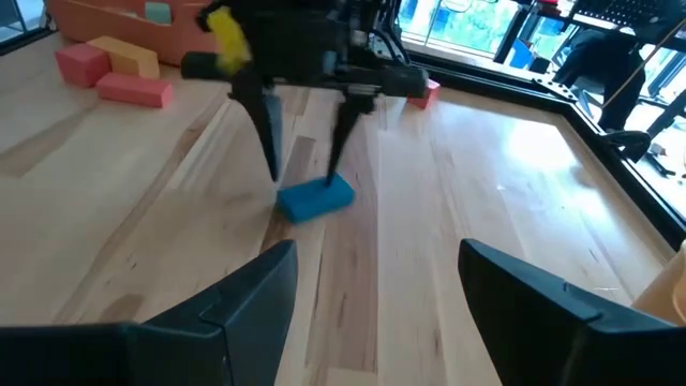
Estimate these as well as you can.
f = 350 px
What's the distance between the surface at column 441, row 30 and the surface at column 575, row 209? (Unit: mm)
3219
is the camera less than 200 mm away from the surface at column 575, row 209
no
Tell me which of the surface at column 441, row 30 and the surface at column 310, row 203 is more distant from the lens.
surface at column 441, row 30
